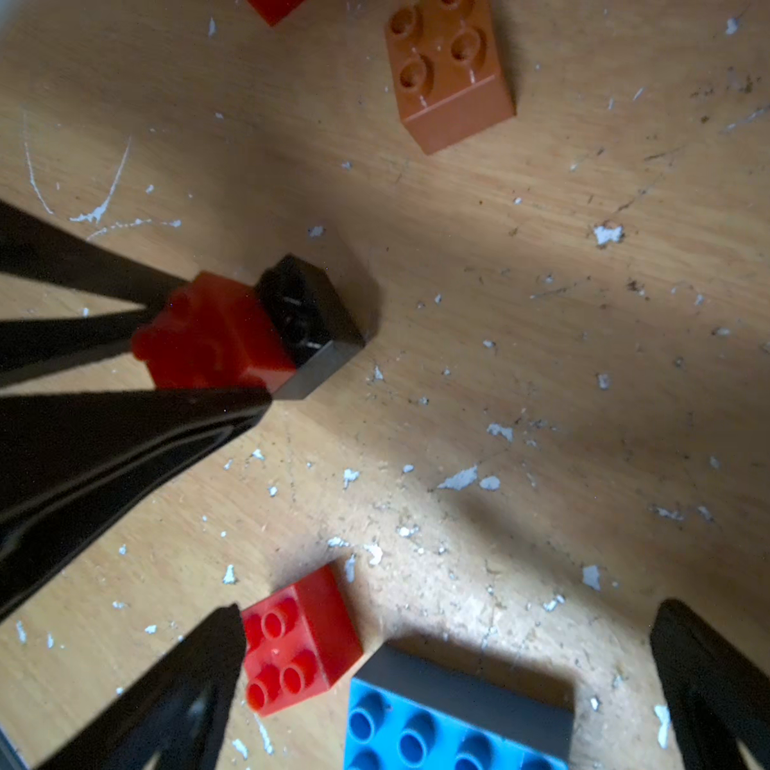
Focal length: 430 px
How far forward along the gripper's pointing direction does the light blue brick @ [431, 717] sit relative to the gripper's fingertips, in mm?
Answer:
5 millimeters from the fingertips.
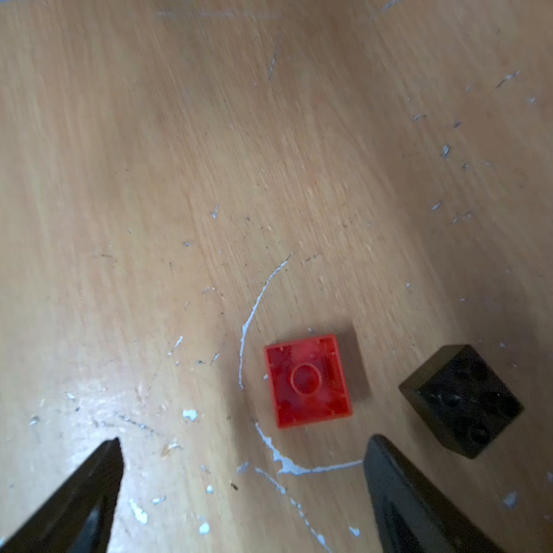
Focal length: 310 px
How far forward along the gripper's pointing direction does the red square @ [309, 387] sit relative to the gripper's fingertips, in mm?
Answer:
38 millimeters from the fingertips.
